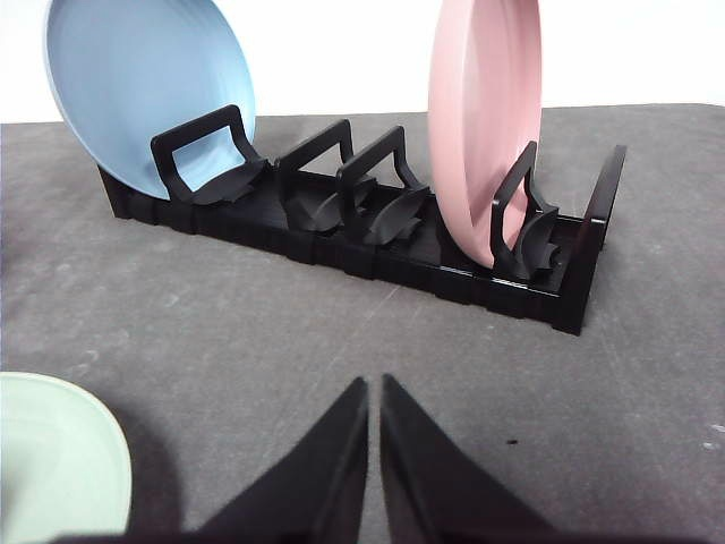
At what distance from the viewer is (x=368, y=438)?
0.372 feet

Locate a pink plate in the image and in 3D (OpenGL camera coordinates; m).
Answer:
(482, 126), at (0.077, 0.101, -0.360)

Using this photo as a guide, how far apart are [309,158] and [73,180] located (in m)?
0.303

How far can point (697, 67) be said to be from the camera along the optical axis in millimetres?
654

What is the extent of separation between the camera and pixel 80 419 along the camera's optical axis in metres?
0.251

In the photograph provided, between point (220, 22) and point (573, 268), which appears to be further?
point (220, 22)

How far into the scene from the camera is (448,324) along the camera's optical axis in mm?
326

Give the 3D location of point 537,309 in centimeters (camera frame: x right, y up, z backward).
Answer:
(10.4, -2.5, -32.3)

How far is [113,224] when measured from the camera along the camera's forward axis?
454 millimetres

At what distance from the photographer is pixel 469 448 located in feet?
0.816

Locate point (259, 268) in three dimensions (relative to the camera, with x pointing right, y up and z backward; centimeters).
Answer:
(-8.5, 0.2, -38.7)

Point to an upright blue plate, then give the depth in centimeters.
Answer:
(142, 92), 44.0 centimeters

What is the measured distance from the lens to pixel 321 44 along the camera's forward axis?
2.153ft

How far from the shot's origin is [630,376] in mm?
284

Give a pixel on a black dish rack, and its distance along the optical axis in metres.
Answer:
(374, 232), 0.372 metres

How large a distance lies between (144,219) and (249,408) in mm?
255

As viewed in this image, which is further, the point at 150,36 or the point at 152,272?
the point at 150,36

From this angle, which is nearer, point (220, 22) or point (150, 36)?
point (150, 36)

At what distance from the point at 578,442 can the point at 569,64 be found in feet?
1.830

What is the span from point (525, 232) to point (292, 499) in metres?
0.324
